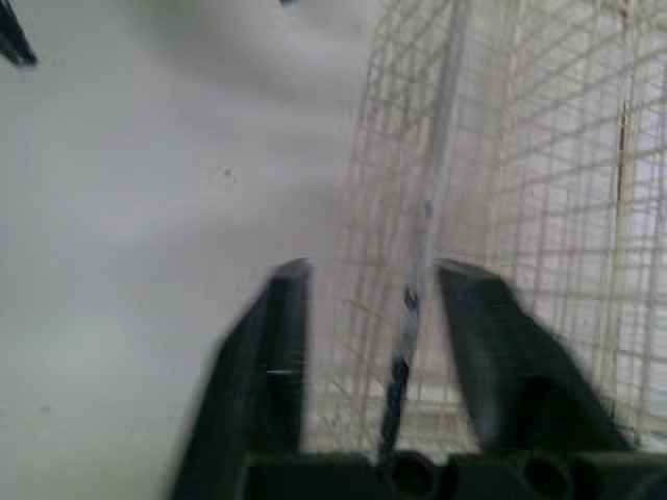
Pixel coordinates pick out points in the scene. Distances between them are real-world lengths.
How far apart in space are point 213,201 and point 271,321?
8.8cm

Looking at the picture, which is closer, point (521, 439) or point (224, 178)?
point (521, 439)

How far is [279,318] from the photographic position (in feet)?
0.25

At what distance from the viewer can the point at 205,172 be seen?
14.9cm

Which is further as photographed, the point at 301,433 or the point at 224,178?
the point at 224,178

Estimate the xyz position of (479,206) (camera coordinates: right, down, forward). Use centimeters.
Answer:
(6.2, -1.9, 17.3)

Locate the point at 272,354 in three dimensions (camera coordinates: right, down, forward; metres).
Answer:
(-0.010, 0.017, 0.067)

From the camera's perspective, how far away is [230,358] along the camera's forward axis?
0.07 meters

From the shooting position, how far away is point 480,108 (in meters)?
0.17

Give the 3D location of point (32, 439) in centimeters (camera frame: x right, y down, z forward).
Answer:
(-9.8, 6.1, 13.1)

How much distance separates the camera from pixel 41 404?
0.13 m

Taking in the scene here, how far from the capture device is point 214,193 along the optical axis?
0.15 meters

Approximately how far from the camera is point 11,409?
5.10 inches

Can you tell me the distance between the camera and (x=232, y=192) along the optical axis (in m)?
0.15

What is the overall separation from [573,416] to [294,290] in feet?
0.17

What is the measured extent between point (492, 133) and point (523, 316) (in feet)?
0.40

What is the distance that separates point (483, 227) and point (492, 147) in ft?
0.12

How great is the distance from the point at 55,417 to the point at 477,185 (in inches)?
7.02

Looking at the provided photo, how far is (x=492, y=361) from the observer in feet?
0.22
